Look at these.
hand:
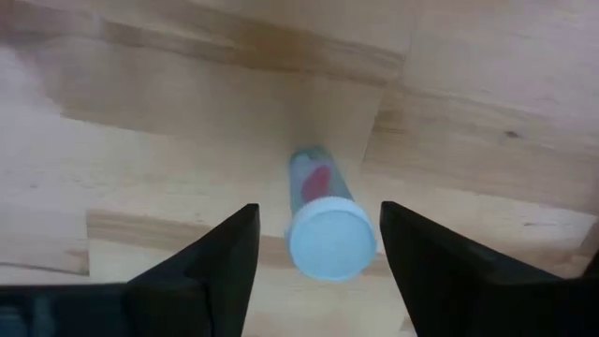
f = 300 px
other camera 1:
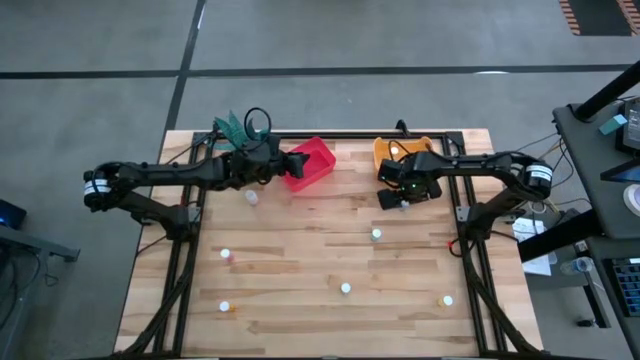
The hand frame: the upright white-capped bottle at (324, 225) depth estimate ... 89 millimeters
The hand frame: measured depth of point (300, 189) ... 114 millimeters
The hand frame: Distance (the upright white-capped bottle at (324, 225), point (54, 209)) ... 144 millimeters
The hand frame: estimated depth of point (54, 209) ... 152 millimeters
